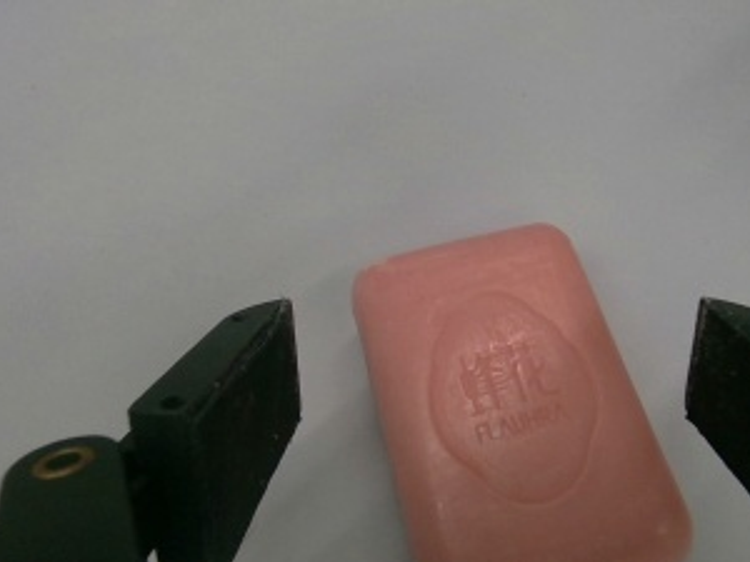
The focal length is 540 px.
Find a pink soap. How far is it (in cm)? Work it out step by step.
Pixel: (546, 513)
Endpoints: (390, 450), (633, 391)
Span in pixels = √((633 − 390)² + (450 − 391)²) = 250 px
True span ≈ 5.0 cm
Distance from the camera = focal length × true span / span in pixels = 540 × 5.0 / 250 = 10.8 cm
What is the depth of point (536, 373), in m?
0.11
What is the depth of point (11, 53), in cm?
18.5
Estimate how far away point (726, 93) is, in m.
0.18
